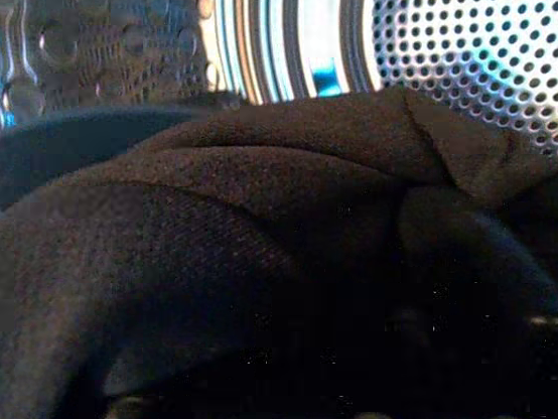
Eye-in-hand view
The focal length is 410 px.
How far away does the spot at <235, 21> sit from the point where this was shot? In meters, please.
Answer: 0.427 m.
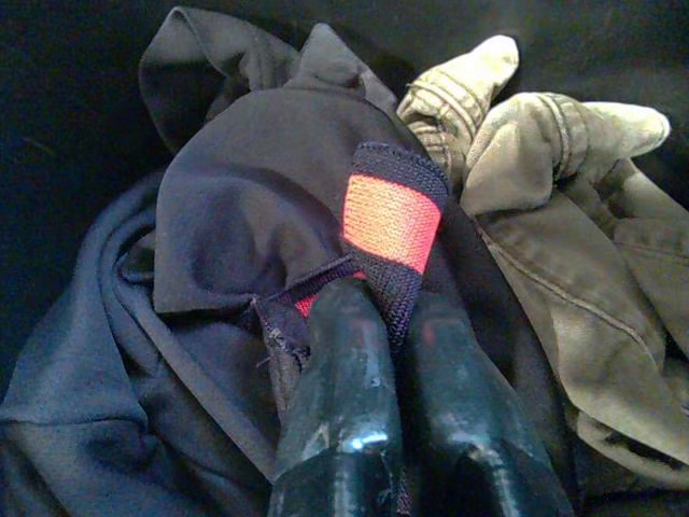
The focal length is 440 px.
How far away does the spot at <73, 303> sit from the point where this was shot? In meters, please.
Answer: 0.121 m.
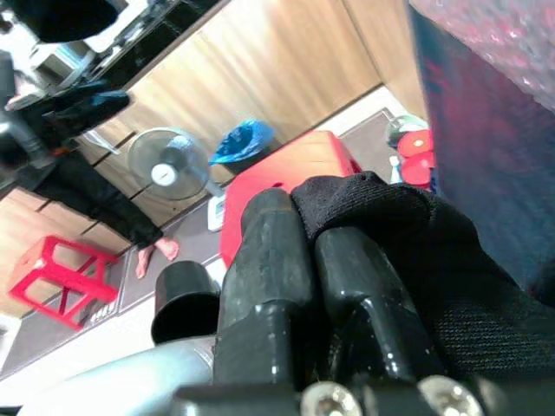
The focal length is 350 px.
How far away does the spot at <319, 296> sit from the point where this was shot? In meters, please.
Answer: 0.061 m.
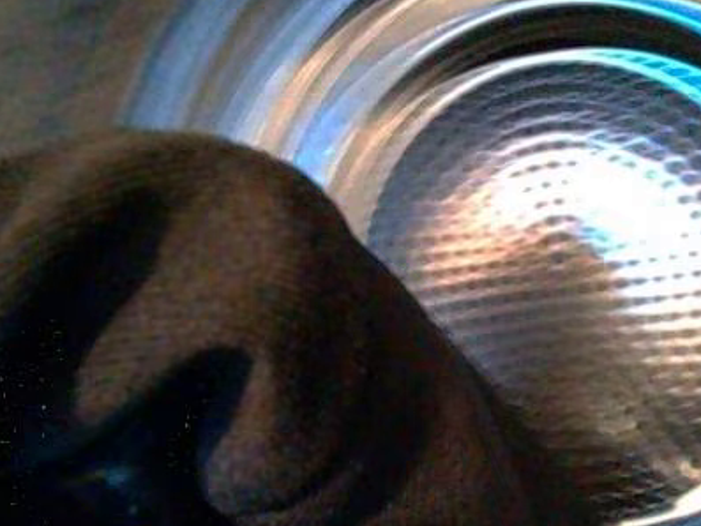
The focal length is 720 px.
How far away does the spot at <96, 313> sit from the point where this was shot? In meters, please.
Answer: 0.066 m.
